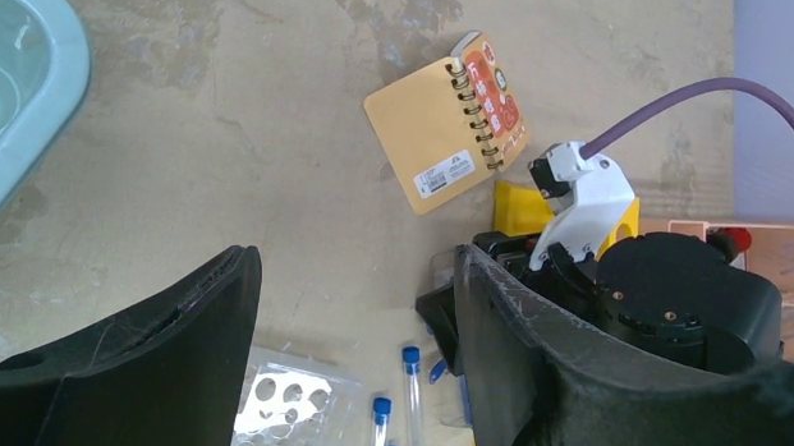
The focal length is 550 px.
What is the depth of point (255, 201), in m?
0.365
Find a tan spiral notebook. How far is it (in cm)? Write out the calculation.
Pixel: (449, 127)
Endpoints: (421, 70), (481, 181)
Apparent size = sqrt((481 - 421)**2 + (181 - 70)**2) = 126 px
Real size ~ 10.3 cm
Distance from the camera = focal length * real size / apparent size = 550 * 10.3 / 126 = 45.0 cm
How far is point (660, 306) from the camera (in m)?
0.228
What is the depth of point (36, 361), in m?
0.073
